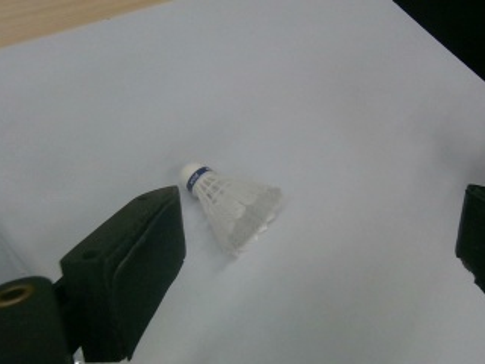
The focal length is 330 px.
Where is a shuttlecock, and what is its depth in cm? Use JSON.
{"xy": [232, 205], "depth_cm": 22.9}
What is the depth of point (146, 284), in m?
0.072
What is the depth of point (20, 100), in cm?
26.5
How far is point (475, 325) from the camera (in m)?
0.310
